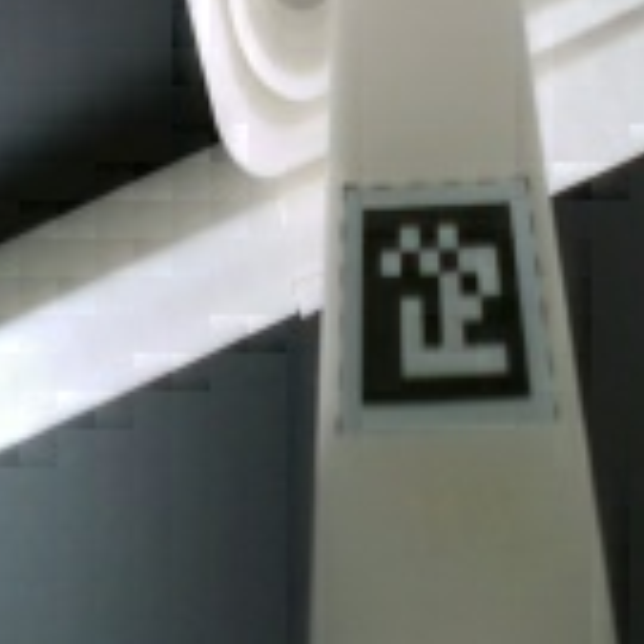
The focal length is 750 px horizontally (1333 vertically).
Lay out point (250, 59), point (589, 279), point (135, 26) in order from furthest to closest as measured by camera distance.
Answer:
1. point (589, 279)
2. point (135, 26)
3. point (250, 59)

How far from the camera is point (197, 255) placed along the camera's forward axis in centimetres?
20.3

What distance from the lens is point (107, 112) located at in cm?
22.3

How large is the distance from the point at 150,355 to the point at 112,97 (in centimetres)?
4.3

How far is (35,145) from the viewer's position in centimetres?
22.5

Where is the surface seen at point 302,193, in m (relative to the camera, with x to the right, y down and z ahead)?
(-0.005, -0.019, 0.199)

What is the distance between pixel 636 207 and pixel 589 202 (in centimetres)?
1.6

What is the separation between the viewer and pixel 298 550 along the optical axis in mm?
273

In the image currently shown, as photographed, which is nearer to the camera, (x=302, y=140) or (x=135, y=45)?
(x=302, y=140)

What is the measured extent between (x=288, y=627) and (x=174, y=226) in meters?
0.112

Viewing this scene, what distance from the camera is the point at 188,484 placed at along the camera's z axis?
262 mm

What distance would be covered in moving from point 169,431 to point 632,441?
163 millimetres

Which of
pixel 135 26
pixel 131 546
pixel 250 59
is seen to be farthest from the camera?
pixel 131 546

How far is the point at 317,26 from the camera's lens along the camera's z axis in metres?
0.200

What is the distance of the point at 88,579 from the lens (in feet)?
0.897

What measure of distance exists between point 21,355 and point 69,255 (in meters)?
0.020

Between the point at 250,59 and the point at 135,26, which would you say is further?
the point at 135,26

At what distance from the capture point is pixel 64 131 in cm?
22.4

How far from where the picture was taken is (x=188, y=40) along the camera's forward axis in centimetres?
21.7

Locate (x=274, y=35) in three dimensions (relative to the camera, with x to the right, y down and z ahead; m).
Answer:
(-0.012, -0.040, 0.192)

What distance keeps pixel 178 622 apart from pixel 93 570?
0.103ft

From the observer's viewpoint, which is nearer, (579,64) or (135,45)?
(579,64)

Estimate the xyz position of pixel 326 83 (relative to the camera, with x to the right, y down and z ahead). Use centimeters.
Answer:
(0.1, -3.3, 18.9)
